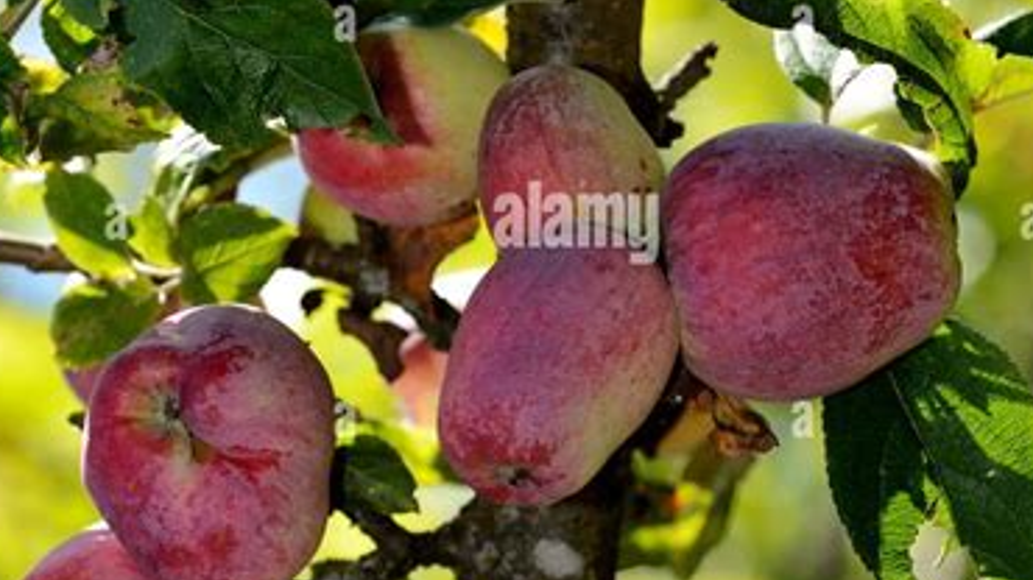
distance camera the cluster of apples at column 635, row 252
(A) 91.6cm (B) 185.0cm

A

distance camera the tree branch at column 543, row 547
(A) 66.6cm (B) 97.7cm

B

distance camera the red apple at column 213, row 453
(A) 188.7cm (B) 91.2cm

B

